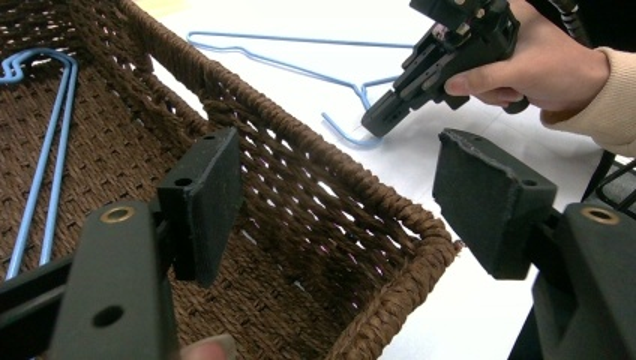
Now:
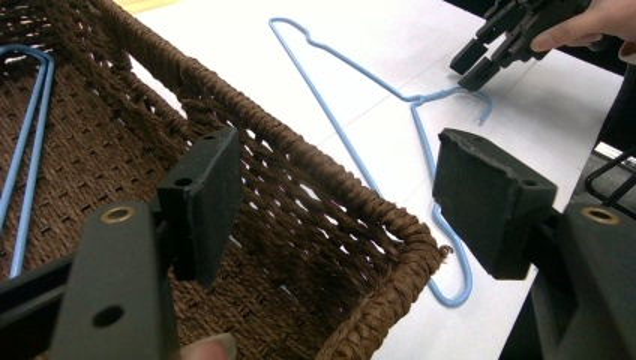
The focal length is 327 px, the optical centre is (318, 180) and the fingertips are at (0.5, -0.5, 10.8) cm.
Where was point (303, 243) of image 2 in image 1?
[320, 239]
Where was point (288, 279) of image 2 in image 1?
[302, 276]
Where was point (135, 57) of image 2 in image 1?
[159, 60]
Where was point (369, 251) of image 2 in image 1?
[385, 246]
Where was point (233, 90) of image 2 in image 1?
[255, 92]
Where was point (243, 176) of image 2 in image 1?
[262, 174]
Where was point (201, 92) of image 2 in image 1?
[223, 93]
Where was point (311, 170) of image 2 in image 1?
[330, 168]
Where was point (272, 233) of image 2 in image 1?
[289, 229]
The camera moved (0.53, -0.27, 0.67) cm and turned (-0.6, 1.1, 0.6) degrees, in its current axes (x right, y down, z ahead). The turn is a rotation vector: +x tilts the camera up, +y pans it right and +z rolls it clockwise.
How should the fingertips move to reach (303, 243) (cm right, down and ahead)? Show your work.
Same point in image 1: (320, 239)
Lens distortion: small
Corrected for the turn = (320, 239) rotated by (0.6, -1.1, -0.6) degrees = (314, 235)
Shift in x = 314 - 303 = 11 px
Pixels from centre = 314 - 318 = -4 px
Depth = (focal length * move right - pixels from centre * move ahead) / shift = (327 * 0.53 - (-4) * 0.67) / 11 = (173.31 - (-2.68)) / 11 = 175.99 / 11 = 16.0 cm
Right of the camera = (x - centre x) * depth / focal length = (303 - 318) * 16.0 / 327 = -0.7 cm
Down from the camera = (y - centre y) * depth / focal length = (243 - 180) * 16.0 / 327 = 3.1 cm
From the fingertips = (right, down, depth) - fingertips = (-0.7, 3.1, 16.0) - (0.5, -0.5, 10.8) = (-1.2, 3.6, 5.2) cm
Between the fingers? no
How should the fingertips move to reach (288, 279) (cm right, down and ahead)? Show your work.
Same point in image 1: (302, 276)
Lens distortion: small
Corrected for the turn = (302, 276) rotated by (0.6, -1.1, -0.6) degrees = (297, 273)
Shift in x = 297 - 288 = 9 px, too small to triangulate
Estimated depth: about 20.4 cm
Right of the camera = (x - centre x) * depth / focal length = (288 - 318) * 20.4 / 327 = -1.9 cm
Down from the camera = (y - centre y) * depth / focal length = (279 - 180) * 20.4 / 327 = 6.2 cm
From the fingertips = (right, down, depth) - fingertips = (-1.9, 6.2, 20.4) - (0.5, -0.5, 10.8) = (-2.4, 6.7, 9.6) cm
Between the fingers? no
